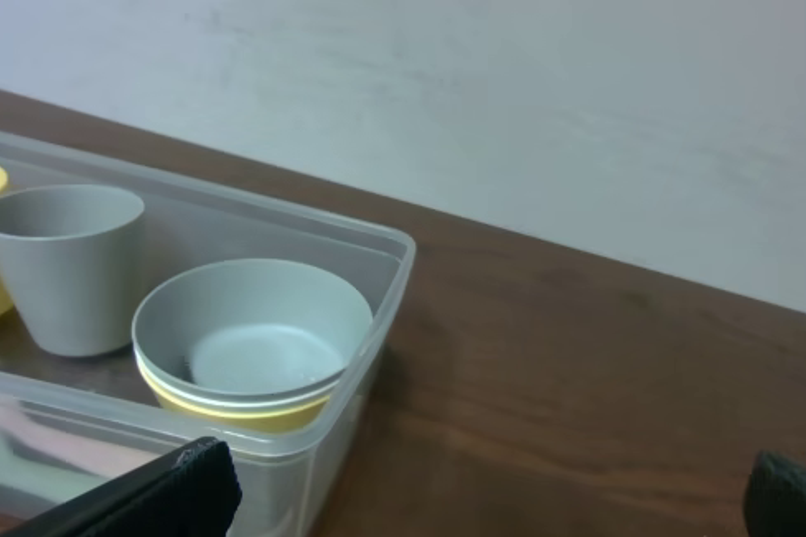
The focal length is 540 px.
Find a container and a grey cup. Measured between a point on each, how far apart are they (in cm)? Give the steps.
Container: pixel (76, 414), depth ≈ 18.7 cm
Grey cup: pixel (65, 221), depth ≈ 31.3 cm
Difference in the image plane ≈ 13.4 cm
Depth difference = 31.3 - 18.7 = 12.6 cm
Total distance = √(difference in the image plane² + depth difference²) = √(13.4² + 12.6²) = 18.4 cm
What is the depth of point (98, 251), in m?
0.28
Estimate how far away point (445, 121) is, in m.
0.57
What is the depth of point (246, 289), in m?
0.32
